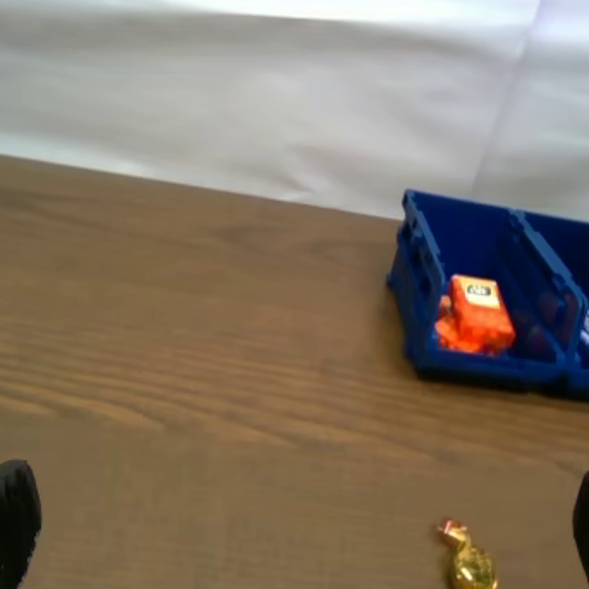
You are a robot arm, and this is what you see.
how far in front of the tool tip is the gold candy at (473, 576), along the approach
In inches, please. 4.2 in
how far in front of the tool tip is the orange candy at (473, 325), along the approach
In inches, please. 10.8 in
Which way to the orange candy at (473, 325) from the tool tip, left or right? Right
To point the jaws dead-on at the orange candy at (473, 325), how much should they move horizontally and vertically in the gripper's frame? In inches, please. 4.2 in to the right and 4.6 in down
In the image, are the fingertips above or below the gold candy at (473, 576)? Above
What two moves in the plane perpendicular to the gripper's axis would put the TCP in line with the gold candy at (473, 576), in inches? 3.0 in to the right and 6.2 in down
